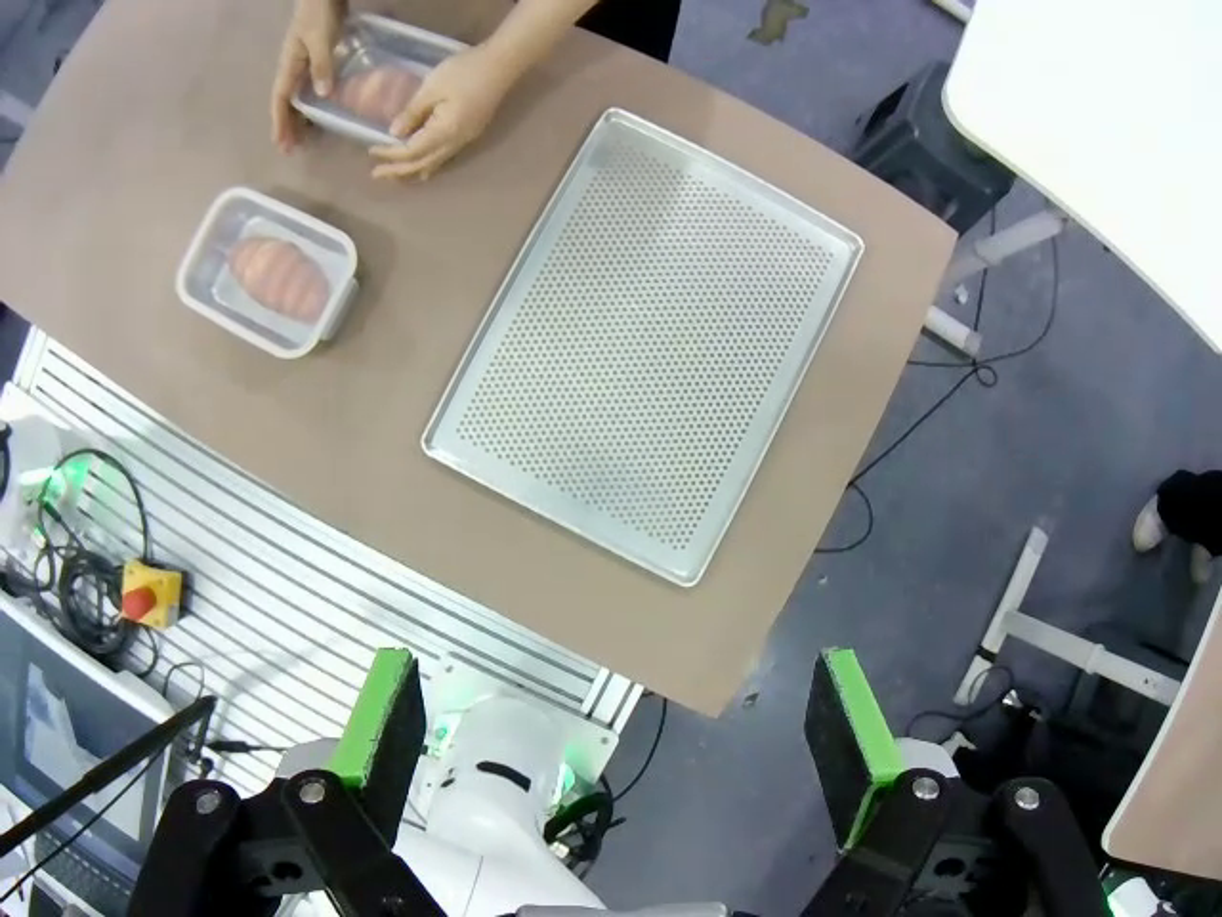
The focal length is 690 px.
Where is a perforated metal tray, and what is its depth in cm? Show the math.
Position in the image: (621, 390)
Edges: (509, 273), (782, 415)
Apparent span = √((782 - 509)² + (415 - 273)²) = 308 px
Physical span ≈ 30.9 cm
Depth = focal length × physical span / apparent span = 690 × 30.9 / 308 = 69.2 cm
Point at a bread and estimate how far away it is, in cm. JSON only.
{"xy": [281, 277], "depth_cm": 62.6}
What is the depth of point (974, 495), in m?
1.609
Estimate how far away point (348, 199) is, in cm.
66.1
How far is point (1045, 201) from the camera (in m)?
1.561
